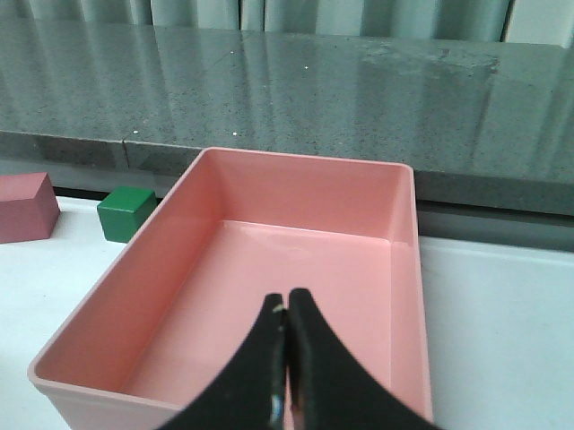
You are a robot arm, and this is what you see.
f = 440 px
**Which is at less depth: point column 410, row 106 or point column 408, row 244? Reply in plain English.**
Point column 408, row 244 sits closer.

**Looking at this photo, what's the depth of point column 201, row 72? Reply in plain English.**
Maybe 782 mm.

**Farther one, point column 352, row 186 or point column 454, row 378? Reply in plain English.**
Looks like point column 352, row 186.

